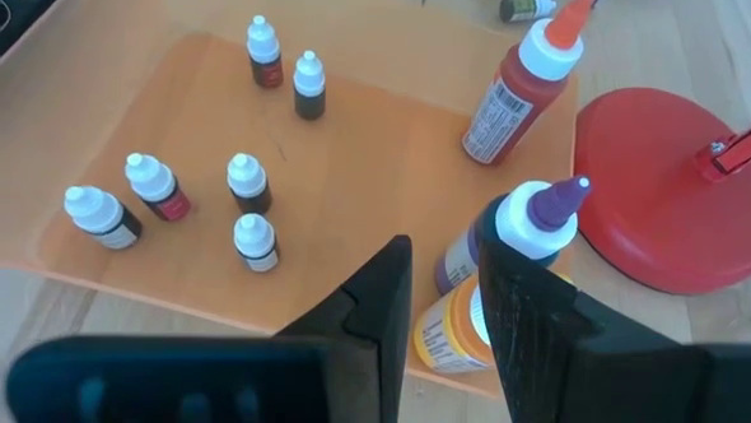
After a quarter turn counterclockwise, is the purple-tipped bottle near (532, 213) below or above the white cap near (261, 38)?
above
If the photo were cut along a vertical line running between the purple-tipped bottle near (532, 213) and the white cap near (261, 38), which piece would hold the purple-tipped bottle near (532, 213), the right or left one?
right
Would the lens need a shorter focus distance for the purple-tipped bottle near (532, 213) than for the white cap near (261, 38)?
yes
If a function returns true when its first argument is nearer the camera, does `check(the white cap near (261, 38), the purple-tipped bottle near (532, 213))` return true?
no
